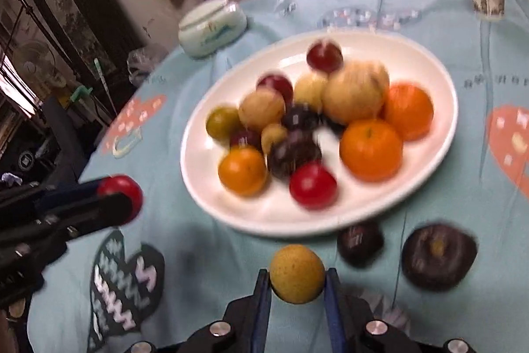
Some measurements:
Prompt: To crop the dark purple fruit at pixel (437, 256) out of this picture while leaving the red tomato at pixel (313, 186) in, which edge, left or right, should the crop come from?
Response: Right.

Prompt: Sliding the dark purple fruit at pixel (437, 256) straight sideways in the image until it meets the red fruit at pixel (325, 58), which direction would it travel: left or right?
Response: Left.

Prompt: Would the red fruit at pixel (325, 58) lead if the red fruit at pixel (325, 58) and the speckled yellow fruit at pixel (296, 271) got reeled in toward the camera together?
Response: No.

